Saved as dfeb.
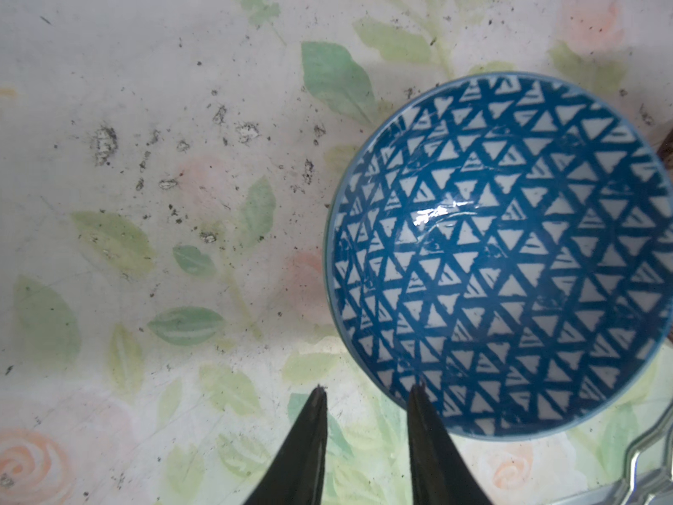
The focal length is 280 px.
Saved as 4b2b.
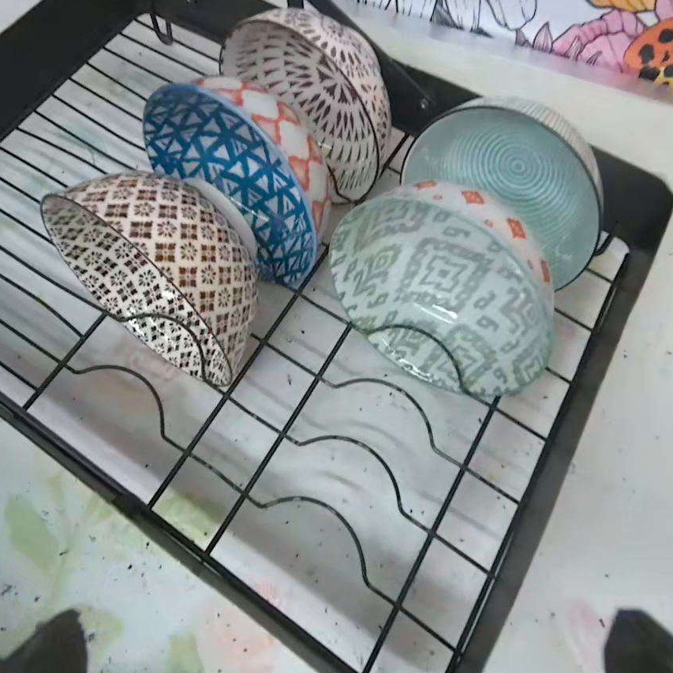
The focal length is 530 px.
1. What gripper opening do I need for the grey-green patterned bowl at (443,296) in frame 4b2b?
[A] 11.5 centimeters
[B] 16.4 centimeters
A
